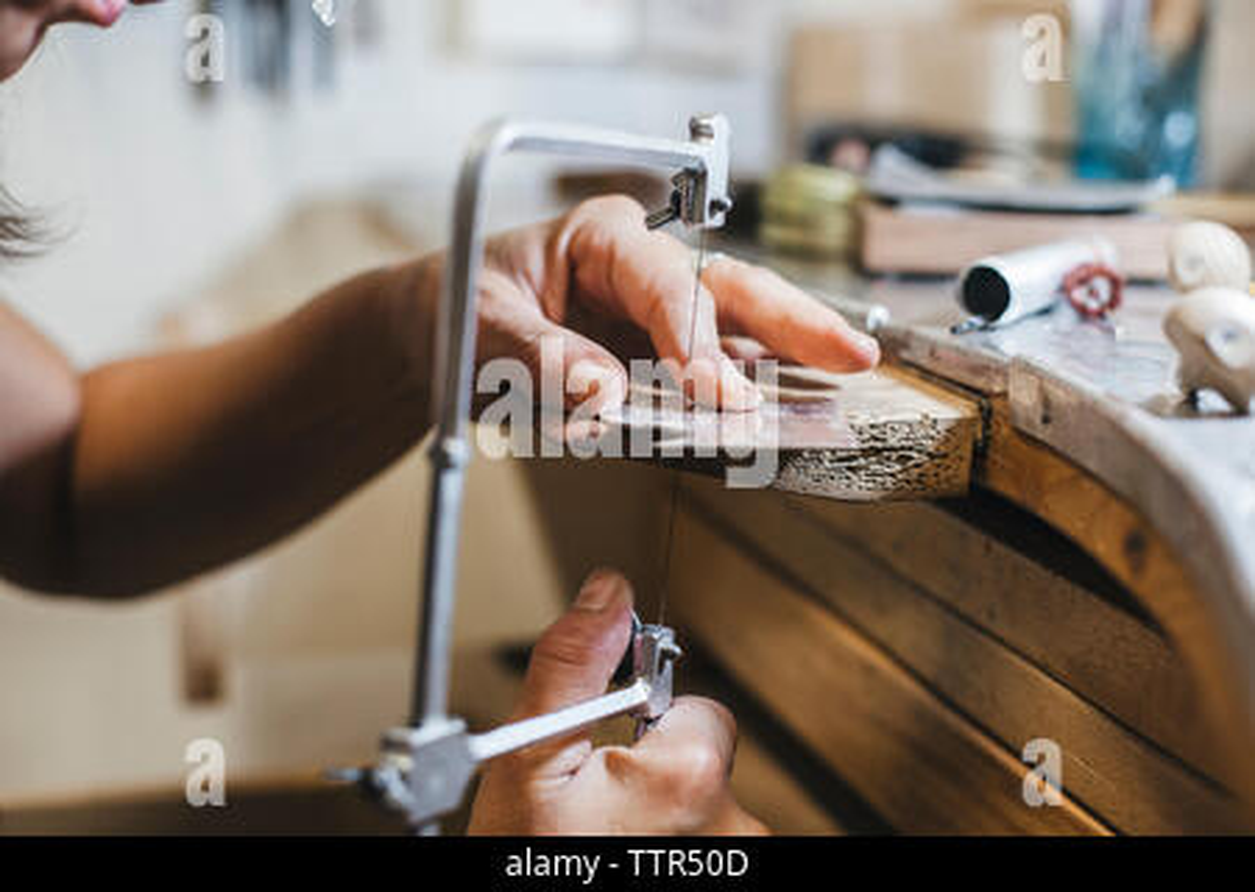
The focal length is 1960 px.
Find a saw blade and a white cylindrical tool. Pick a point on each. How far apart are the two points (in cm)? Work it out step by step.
Saw blade: at (687, 419), depth: about 54.3 cm
White cylindrical tool: at (1024, 280), depth: about 66.5 cm
Difference across the image: about 12.8 cm
Depth difference = 66.5 - 54.3 = 12.2 cm
Distance = sqrt(difference across the image^2 + depth difference^2) = sqrt(12.8^2 + 12.2^2) = 17.7 cm
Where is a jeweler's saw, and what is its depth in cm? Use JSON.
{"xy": [436, 734], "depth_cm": 47.6}
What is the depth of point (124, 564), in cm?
73.9
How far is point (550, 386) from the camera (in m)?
0.534
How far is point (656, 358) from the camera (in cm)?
55.9
